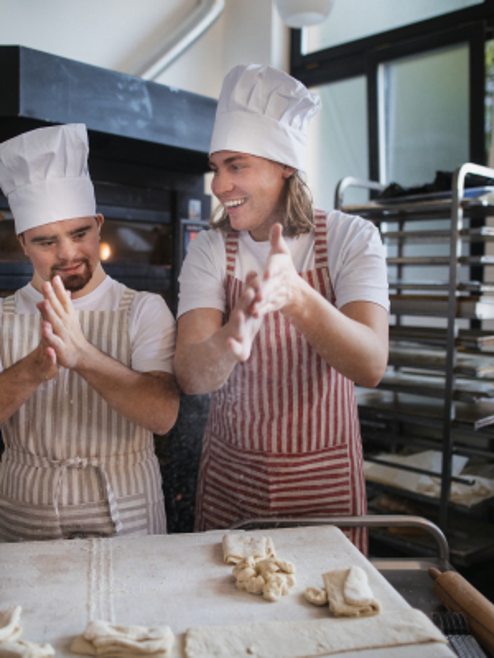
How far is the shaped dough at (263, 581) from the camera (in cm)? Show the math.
Opposite edges: (234, 578), (295, 578)
Real size: about 9.7 cm
Size in pixels = 295 - 234 = 61 px
Focal length: about 640 px
Depth = focal length * real size / size in pixels = 640 * 9.7 / 61 = 101.8 cm
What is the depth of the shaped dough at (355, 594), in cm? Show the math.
Opposite edges: (350, 566), (363, 616)
Real size: about 7.8 cm
Size in pixels = sqrt((363 - 350)^2 + (616 - 566)^2) = 52 px
Depth = focal length * real size / size in pixels = 640 * 7.8 / 52 = 96.0 cm
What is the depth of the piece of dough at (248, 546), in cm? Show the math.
Opposite edges: (222, 548), (274, 548)
Real size: about 9.3 cm
Size in pixels = 274 - 222 = 52 px
Depth = focal length * real size / size in pixels = 640 * 9.3 / 52 = 114.5 cm
